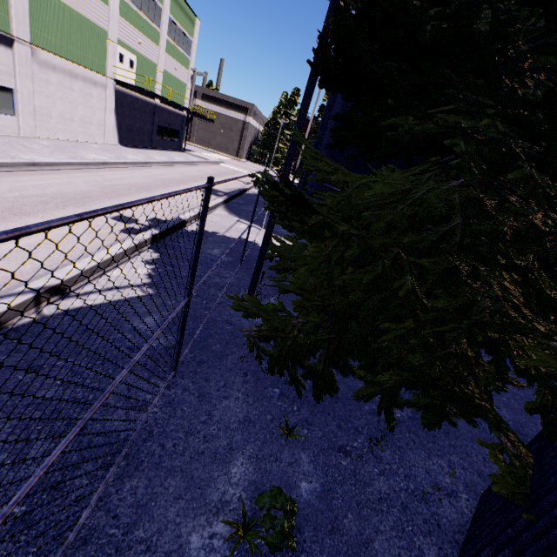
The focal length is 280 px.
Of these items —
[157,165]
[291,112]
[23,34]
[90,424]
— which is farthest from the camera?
[291,112]

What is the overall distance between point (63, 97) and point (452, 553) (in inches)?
1111

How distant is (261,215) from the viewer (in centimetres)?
1727

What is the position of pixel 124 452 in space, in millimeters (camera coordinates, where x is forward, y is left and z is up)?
(3223, 1777, -2009)

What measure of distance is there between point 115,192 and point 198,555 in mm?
14002

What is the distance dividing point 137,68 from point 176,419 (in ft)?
108

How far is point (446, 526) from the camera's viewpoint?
365 cm

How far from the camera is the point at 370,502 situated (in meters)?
3.63

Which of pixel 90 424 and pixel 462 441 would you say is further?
pixel 462 441

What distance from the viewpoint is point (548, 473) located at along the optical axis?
8.93 ft

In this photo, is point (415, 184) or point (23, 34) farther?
point (23, 34)

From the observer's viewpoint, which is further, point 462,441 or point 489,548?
point 462,441

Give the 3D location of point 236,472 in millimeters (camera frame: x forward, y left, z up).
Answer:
(3488, 529, -2425)

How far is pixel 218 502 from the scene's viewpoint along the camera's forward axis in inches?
124

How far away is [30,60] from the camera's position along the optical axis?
53.4 ft

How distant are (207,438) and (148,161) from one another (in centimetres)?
2348

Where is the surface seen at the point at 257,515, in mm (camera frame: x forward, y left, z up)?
(3143, 241, -2676)

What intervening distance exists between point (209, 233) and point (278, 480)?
1009 cm

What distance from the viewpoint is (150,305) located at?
6.05 m

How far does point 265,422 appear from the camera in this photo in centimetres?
424

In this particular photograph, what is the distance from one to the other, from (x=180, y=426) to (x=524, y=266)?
4823mm

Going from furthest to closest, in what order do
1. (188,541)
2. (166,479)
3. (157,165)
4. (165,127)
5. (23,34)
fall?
(165,127) > (157,165) > (23,34) > (166,479) > (188,541)

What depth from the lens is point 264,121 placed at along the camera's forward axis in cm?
7462
